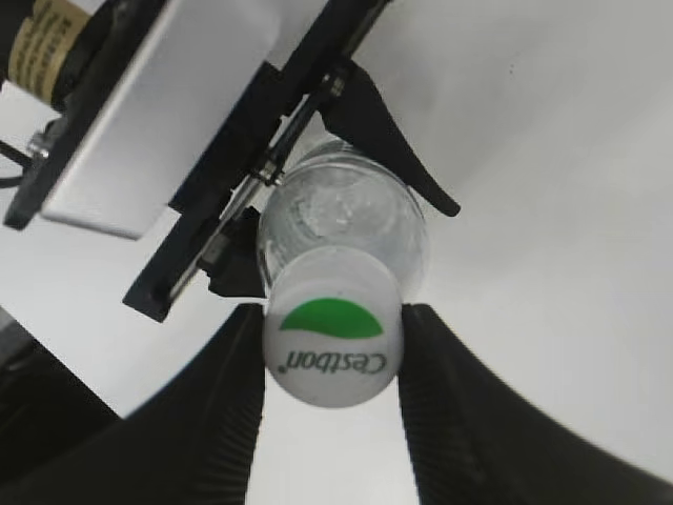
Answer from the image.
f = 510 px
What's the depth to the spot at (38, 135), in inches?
Depth: 4.6 in.

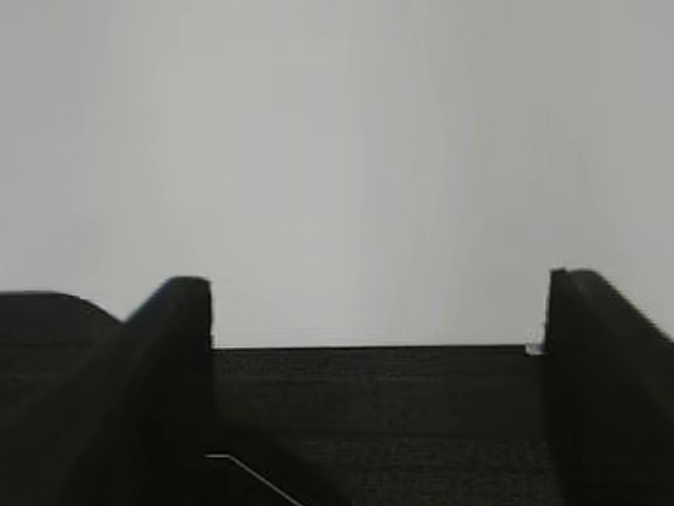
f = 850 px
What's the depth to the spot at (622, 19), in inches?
Depth: 14.9 in.

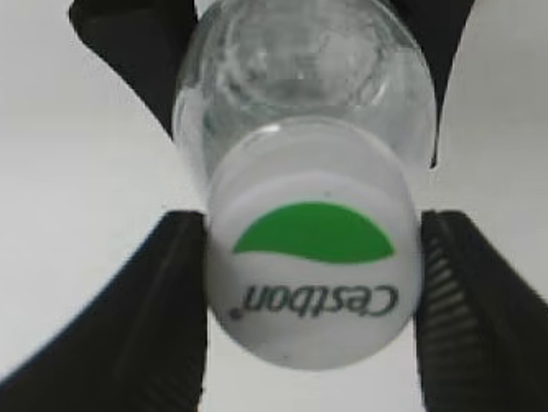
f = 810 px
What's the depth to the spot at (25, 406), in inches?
Depth: 3.0 in.

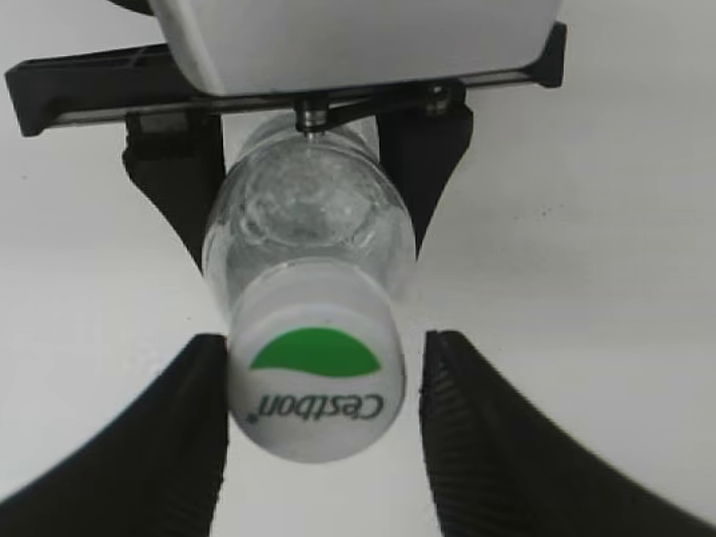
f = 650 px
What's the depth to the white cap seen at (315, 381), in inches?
Depth: 4.4 in.

